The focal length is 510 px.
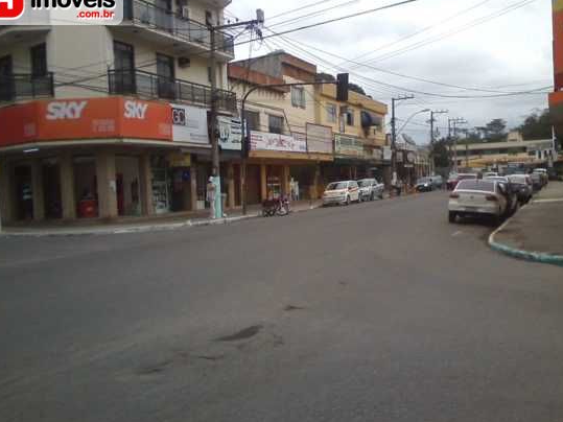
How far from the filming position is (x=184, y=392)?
422 cm

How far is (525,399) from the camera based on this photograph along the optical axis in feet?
12.6

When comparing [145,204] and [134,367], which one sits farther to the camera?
[145,204]

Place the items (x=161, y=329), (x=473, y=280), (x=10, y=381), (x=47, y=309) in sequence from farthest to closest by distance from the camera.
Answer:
(x=473, y=280), (x=47, y=309), (x=161, y=329), (x=10, y=381)

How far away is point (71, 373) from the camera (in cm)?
476

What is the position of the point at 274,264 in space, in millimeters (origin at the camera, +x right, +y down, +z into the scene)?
(-144, 1078, 10172)

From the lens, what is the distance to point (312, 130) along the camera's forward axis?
38.0 m

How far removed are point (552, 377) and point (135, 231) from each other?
17.9m

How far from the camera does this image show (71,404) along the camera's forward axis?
4073 millimetres

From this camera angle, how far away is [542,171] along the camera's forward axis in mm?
53495

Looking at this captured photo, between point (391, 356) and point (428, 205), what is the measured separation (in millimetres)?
24324

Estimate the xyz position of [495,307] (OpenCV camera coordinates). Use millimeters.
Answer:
(2814, 1269, 6590)

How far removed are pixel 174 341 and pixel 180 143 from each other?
65.3 feet

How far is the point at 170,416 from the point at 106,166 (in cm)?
2103

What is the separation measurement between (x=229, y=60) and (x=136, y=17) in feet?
23.8

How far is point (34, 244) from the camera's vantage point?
16.3m

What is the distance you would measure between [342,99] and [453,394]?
17.3 metres

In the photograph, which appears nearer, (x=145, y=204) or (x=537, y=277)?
(x=537, y=277)

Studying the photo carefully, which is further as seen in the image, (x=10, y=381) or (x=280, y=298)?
(x=280, y=298)

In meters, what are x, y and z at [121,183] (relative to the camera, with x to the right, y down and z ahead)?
(-7.77, -1.35, 24.85)

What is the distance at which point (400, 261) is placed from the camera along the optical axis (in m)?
10.4

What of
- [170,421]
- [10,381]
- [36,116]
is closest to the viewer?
[170,421]

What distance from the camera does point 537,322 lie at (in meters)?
5.89
